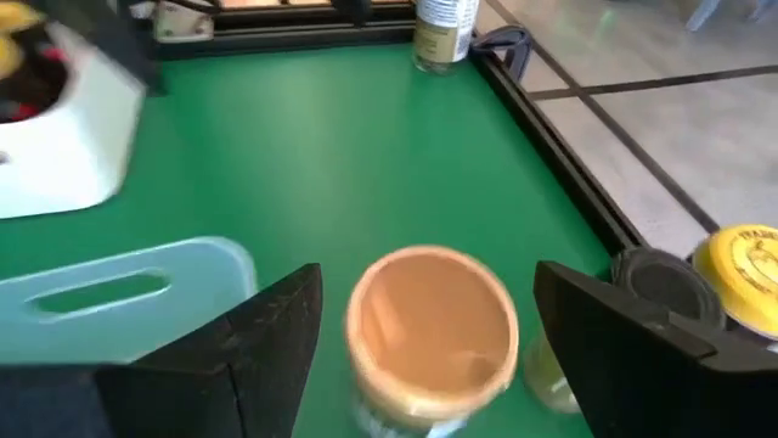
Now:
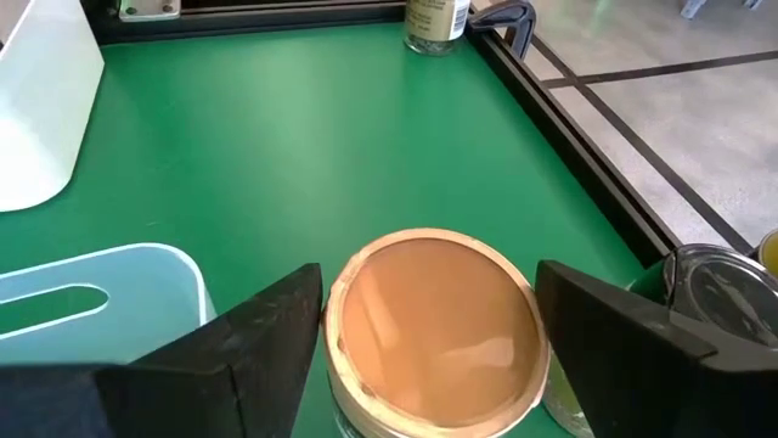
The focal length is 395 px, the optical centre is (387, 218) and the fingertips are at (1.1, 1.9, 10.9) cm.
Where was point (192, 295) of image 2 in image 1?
[237, 282]
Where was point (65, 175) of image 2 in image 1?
[119, 180]
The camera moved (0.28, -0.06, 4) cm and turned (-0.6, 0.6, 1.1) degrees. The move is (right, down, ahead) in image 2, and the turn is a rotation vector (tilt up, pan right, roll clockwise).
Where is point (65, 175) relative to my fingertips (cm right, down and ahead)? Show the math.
In image 1: (119, 180)
Lens distortion: small
With the camera's turn undone = (119, 180) rotated by (0.6, -0.6, -1.1) degrees = (112, 181)
Parallax in x = 112 - 65 = 47 px
Pixels from centre = 112 - 387 = -275 px
Depth = (focal length * move right - pixels from centre * move ahead) / parallax = (395 * 0.28 - (-275) * 4) / 47 = (110.6 - (-1100)) / 47 = 1210.6 / 47 = 25.8 cm
Right of the camera: about -21.3 cm
Down from the camera: about -2.8 cm
Offset = (right, down, depth) - fingertips = (-21.3, -2.8, 25.8) - (1.1, 1.9, 10.9) = (-22.4, -4.7, 14.9) cm
Would closing now pinch that exact spot? no
